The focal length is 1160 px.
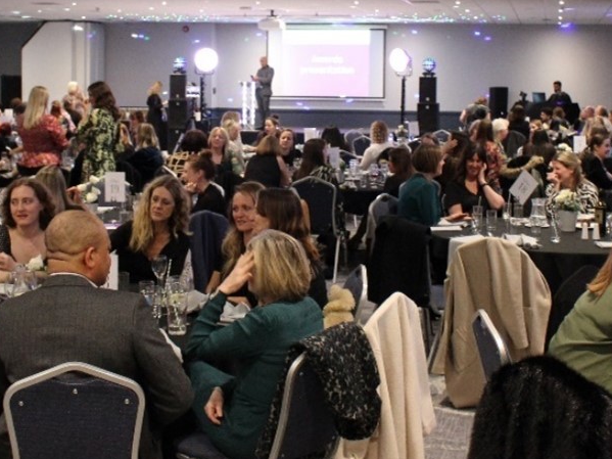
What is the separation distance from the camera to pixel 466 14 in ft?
85.5

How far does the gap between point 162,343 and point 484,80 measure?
2821cm

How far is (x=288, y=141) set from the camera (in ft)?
38.6

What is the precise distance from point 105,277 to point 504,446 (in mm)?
1496

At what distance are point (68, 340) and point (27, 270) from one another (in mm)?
1635

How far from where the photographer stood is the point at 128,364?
3.48 meters

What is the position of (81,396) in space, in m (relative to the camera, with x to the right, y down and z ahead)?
(-0.64, 0.47, 3.32)

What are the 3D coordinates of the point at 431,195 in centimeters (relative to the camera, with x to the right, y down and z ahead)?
(84, -23, 772)

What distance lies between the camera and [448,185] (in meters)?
8.26

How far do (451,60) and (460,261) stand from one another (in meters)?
25.8

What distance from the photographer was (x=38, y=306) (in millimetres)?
3475

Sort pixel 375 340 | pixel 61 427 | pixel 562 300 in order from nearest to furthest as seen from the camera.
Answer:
pixel 61 427 < pixel 375 340 < pixel 562 300

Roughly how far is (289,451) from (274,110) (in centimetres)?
2804

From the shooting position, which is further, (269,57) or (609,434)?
(269,57)

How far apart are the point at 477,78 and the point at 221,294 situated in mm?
27698

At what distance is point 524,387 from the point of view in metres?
2.92

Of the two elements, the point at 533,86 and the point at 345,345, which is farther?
the point at 533,86

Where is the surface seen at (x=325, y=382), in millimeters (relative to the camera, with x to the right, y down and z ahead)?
(60, 475, 3621)

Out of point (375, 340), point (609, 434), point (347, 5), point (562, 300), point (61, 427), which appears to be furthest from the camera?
point (347, 5)

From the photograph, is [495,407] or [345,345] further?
[345,345]

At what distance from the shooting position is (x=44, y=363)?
344cm

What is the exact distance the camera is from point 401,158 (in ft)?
29.3

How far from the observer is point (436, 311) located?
7.80m
